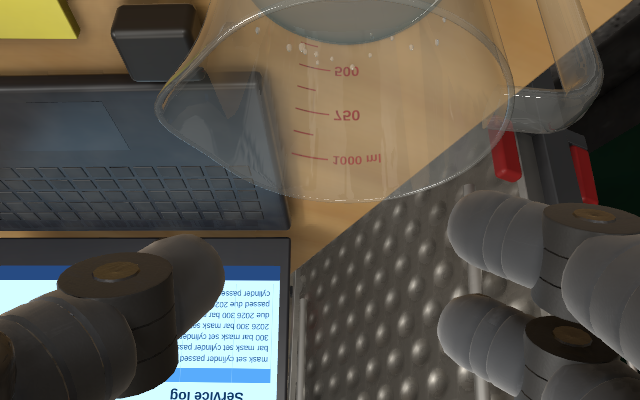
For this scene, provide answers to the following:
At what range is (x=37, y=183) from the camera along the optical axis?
0.501 metres

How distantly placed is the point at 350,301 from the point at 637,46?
0.845m

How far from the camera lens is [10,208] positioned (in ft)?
1.789

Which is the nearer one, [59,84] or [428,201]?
[59,84]

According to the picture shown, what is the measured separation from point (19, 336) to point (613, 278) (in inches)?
4.24

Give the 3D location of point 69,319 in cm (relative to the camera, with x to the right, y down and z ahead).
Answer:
(-4.7, 2.2, 10.5)

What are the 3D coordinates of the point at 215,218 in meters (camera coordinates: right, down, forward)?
(-0.104, 0.018, 0.552)

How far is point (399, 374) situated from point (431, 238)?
0.265 m

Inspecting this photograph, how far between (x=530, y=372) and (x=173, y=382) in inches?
18.46

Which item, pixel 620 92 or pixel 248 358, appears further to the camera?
pixel 620 92

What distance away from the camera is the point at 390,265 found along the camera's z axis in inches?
46.45

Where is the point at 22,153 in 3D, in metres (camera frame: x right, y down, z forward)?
(-0.247, -0.039, 0.461)

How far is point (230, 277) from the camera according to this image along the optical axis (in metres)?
0.563

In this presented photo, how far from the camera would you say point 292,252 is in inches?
25.92

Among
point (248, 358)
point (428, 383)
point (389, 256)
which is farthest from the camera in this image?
point (389, 256)

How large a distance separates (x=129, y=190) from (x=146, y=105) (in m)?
0.131

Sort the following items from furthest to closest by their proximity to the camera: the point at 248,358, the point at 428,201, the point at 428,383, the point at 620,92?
the point at 620,92, the point at 428,201, the point at 428,383, the point at 248,358

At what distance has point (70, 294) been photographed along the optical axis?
11.3 cm

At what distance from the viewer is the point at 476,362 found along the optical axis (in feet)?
0.470

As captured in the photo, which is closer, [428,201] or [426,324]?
[426,324]

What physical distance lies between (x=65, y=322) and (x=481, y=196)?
3.87 inches

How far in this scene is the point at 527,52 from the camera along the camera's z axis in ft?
1.220

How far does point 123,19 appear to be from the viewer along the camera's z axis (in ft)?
1.095
